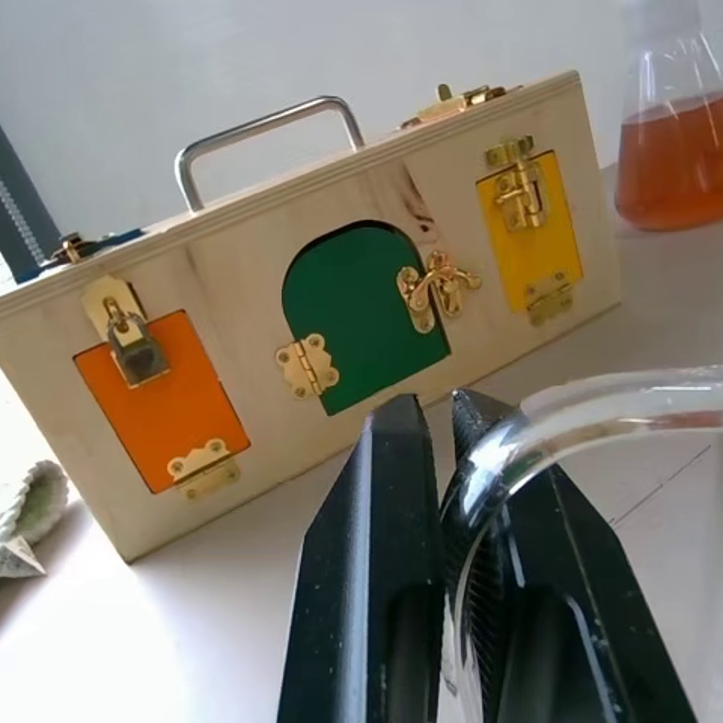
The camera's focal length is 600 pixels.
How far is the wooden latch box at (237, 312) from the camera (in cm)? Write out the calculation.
Actual span ≈ 29.8 cm
Endpoints: (35, 420), (588, 128)
Apparent span = sqrt((588 - 35)^2 + (420 - 128)^2) = 625 px
Depth = focal length * actual span / apparent span = 600 * 29.8 / 625 = 28.6 cm
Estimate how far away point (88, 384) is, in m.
0.245
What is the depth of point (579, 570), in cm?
6.2
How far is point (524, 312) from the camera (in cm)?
32.2
